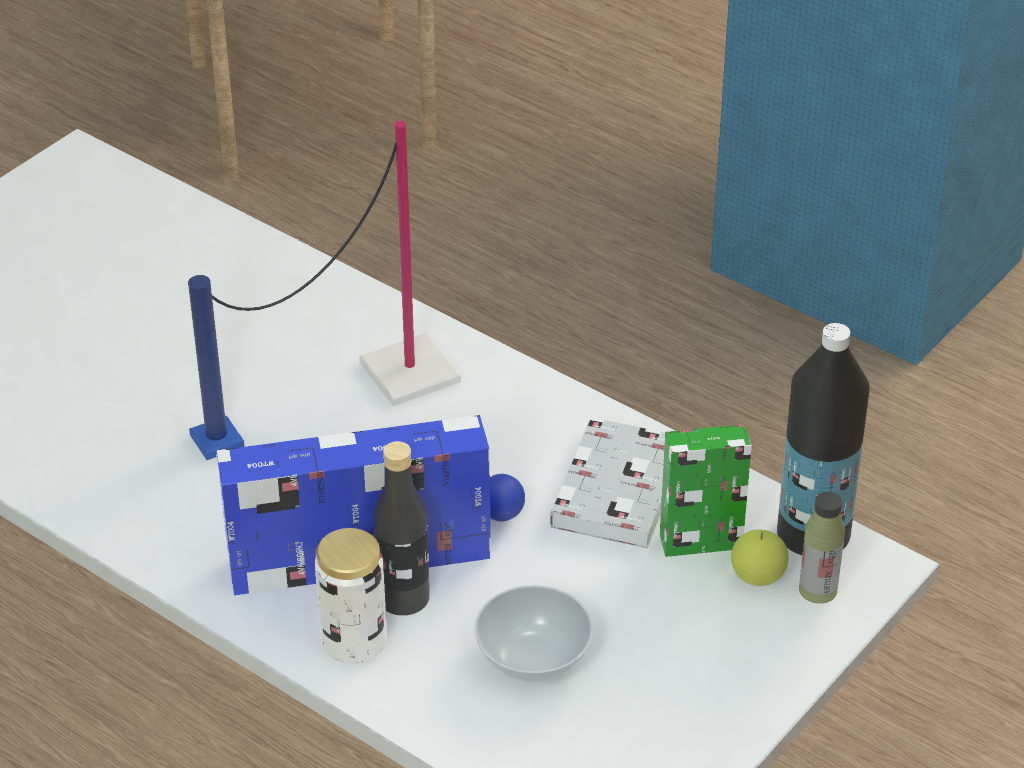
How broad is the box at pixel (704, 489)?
0.10m

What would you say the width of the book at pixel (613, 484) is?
0.12m

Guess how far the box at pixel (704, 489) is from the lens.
2.77m

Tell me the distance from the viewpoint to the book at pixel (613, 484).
2.89m

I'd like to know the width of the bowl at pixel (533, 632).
0.13m

